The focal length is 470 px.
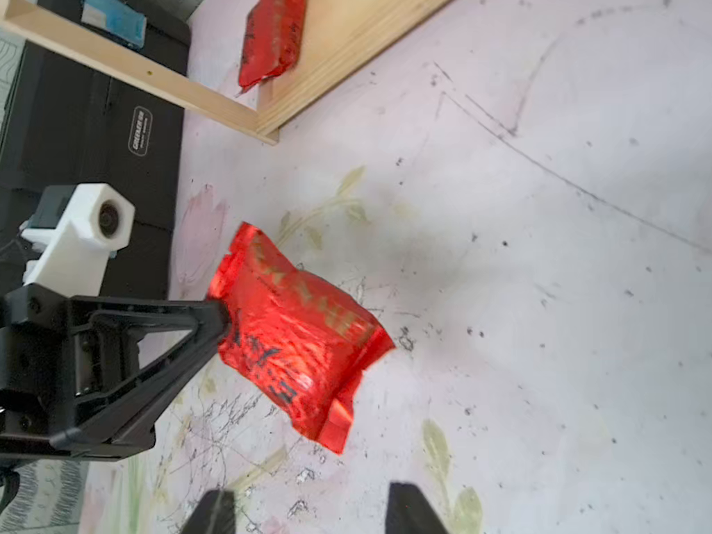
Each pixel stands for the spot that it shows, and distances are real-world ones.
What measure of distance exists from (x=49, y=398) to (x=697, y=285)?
0.263 meters

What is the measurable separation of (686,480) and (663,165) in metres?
0.103

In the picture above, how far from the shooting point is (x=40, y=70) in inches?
17.72

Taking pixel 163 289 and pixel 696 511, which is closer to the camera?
pixel 696 511

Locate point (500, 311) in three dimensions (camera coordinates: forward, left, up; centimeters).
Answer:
(22.4, -6.5, -1.8)

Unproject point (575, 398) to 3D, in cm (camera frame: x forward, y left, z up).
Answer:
(19.6, -8.4, -4.7)

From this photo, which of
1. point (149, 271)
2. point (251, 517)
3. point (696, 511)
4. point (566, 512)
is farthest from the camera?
point (149, 271)

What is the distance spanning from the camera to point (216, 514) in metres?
0.083

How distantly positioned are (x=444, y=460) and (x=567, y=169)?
0.136 metres

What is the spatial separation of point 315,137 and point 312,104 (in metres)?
0.031

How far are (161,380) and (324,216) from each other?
0.159m

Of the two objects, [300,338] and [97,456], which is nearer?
[300,338]

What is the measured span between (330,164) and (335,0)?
0.113 m

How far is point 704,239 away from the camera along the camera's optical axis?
0.578 ft

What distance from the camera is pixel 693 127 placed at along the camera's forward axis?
184 mm

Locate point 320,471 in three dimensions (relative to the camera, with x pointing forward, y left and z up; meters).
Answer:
(0.287, 0.023, -0.115)

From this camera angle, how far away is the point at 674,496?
17.0cm

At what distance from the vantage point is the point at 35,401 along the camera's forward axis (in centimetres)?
19.9

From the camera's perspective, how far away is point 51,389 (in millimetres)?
204

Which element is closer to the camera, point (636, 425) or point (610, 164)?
point (636, 425)

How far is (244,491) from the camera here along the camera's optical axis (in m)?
0.339

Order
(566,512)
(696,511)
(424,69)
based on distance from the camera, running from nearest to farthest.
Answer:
(696,511) < (566,512) < (424,69)

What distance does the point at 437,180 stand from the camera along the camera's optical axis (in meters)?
0.264
